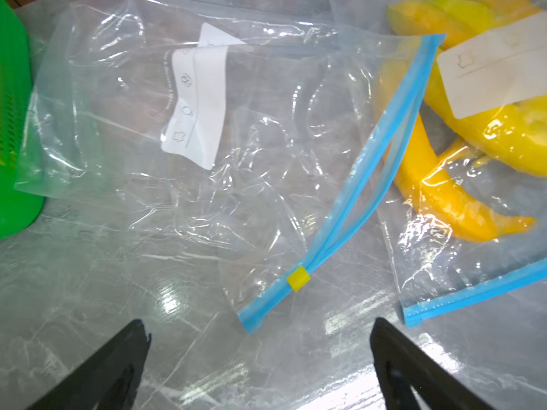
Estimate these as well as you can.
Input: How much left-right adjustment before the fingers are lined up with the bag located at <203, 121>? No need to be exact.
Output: 0.05 m to the left
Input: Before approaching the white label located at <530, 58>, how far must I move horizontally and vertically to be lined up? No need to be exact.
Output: 0.19 m to the right, then 0.10 m up
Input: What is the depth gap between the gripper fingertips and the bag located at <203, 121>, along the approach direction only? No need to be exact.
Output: 0.17 m
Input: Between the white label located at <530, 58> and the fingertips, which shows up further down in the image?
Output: The fingertips
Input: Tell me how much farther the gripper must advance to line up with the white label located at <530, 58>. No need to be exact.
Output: 0.12 m
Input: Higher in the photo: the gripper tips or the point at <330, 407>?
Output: The gripper tips
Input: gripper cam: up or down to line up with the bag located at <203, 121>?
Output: Up
